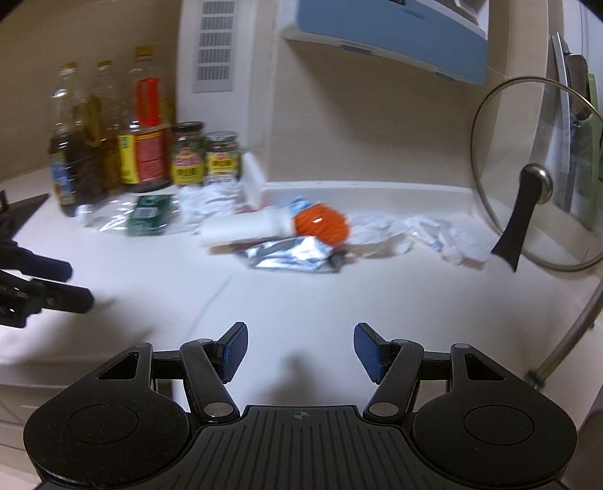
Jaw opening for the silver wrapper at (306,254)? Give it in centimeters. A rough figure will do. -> 4 centimeters.
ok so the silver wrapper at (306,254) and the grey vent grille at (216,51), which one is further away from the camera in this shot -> The grey vent grille.
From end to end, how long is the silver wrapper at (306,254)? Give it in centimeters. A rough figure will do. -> 11 centimeters.
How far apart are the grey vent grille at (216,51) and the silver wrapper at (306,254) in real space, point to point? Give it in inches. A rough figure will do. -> 17 inches.
